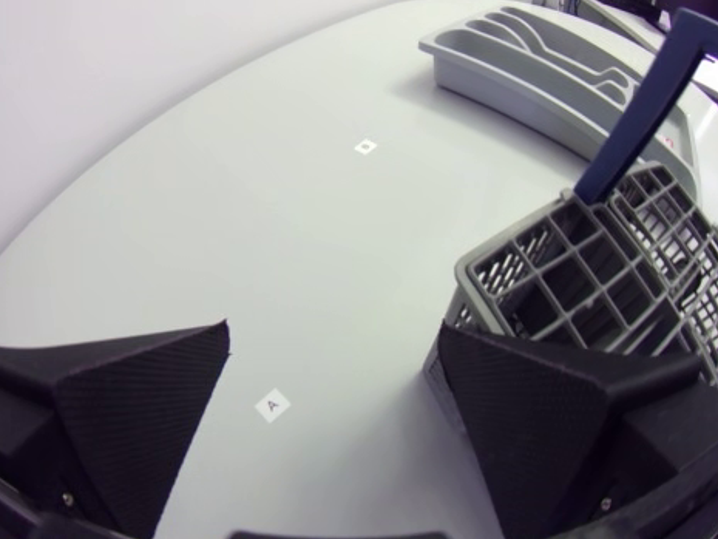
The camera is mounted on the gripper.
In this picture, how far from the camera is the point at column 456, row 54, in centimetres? 29.9 centimetres
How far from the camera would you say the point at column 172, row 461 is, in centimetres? 6.7 centimetres
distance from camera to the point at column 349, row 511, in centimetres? 16.4 centimetres
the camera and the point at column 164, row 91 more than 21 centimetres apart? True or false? true
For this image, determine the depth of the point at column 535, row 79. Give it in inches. 12.9 inches
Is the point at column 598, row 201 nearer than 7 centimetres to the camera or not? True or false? false
